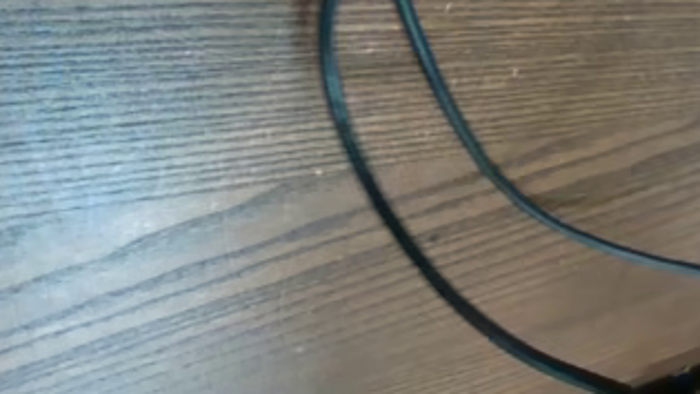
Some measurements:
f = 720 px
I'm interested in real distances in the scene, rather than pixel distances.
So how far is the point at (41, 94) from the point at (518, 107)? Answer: 145 mm
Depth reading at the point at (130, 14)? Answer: 162 mm
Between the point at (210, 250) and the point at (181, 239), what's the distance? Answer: 11 mm
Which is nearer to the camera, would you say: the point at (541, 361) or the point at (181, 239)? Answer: The point at (181, 239)
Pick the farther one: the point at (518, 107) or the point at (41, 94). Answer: The point at (518, 107)
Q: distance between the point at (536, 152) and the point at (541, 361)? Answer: 145 mm
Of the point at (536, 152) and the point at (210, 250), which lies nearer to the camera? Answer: The point at (210, 250)
